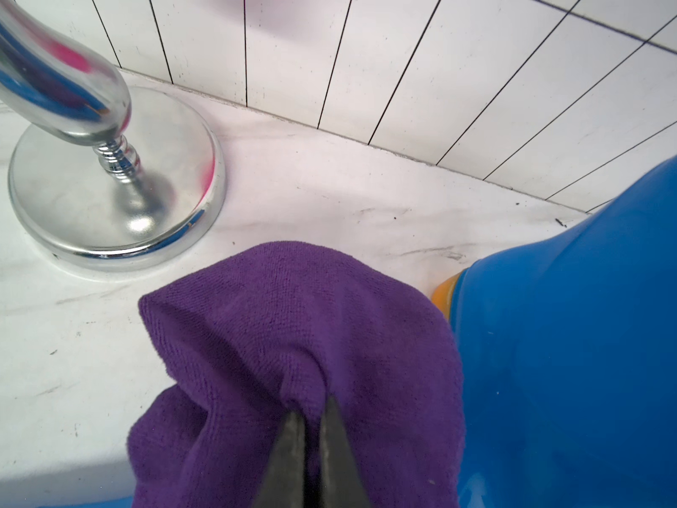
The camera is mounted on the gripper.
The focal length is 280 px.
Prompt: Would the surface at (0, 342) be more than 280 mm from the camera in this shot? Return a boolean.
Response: false

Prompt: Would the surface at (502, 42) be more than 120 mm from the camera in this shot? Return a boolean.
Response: true

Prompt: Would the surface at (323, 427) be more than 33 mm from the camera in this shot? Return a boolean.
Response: true

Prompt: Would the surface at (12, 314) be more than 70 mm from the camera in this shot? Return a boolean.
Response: true

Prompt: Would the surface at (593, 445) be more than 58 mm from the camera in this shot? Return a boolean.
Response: true

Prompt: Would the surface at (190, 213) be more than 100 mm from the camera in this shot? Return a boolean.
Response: true

